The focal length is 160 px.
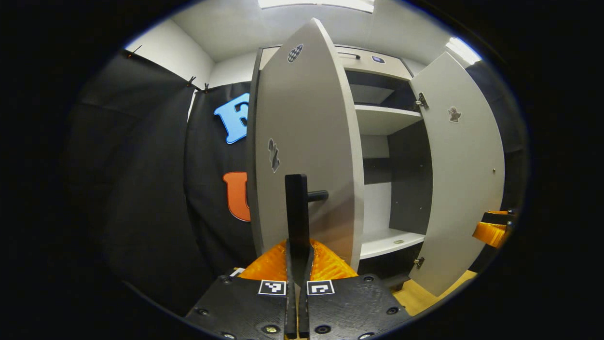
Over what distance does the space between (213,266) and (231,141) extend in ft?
2.70

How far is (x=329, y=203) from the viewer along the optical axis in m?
0.14

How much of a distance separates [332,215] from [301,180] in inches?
2.04

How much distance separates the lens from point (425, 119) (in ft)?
0.90

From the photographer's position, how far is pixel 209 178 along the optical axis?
0.67 meters

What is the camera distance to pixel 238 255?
0.63 metres

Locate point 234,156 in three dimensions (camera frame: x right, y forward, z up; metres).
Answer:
(-0.322, 0.688, 0.072)

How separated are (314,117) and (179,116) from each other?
0.86 metres

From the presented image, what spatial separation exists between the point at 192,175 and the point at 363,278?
2.834 feet

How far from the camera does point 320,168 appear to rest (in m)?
0.15

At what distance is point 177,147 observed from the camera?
1.993 feet

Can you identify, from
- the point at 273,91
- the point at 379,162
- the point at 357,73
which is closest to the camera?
the point at 273,91

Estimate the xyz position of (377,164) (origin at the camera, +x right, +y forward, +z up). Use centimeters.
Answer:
(27.8, 51.6, 2.5)

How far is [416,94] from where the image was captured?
10.80 inches

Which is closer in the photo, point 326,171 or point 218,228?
point 326,171

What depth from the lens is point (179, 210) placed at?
0.58 m

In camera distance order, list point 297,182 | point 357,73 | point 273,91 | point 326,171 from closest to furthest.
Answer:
point 297,182 < point 326,171 < point 273,91 < point 357,73

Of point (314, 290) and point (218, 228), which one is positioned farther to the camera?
point (218, 228)

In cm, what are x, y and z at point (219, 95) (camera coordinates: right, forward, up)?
(-49.4, 73.4, 51.1)

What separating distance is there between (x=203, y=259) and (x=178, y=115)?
93.9cm

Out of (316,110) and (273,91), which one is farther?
(273,91)

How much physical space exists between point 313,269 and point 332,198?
0.07 m

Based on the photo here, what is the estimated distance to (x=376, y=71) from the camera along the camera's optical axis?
10.99 inches
